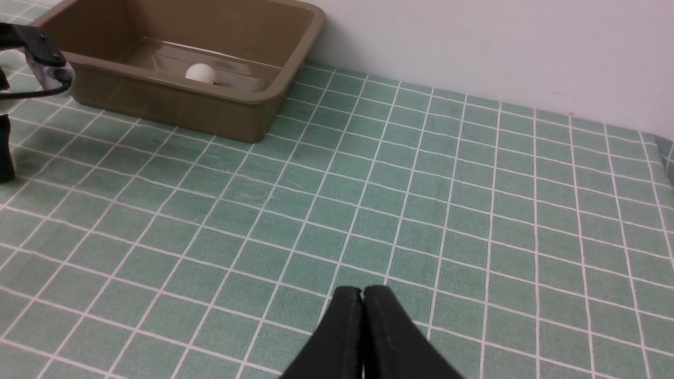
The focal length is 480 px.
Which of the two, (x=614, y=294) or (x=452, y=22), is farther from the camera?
(x=452, y=22)

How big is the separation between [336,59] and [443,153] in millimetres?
232

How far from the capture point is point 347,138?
608 mm

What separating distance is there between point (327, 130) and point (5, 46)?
0.342 m

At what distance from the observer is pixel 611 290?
0.482 m

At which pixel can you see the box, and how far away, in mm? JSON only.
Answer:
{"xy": [158, 102], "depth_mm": 555}

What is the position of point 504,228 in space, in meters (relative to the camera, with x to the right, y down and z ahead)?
(0.173, 0.034, 0.527)

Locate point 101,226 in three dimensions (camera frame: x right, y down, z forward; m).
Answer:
(-0.244, 0.028, 0.477)

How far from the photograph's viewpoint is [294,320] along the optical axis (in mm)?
427

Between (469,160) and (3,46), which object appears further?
(469,160)

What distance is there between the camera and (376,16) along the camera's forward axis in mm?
652

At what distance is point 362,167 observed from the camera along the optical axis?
1.882 ft

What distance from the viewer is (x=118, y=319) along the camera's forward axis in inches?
16.22

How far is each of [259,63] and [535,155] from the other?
40.5 cm

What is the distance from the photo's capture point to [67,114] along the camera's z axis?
587mm

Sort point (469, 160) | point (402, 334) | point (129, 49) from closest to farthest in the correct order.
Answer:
point (402, 334) < point (469, 160) < point (129, 49)

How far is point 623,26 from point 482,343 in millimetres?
434

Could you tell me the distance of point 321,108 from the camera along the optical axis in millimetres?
646
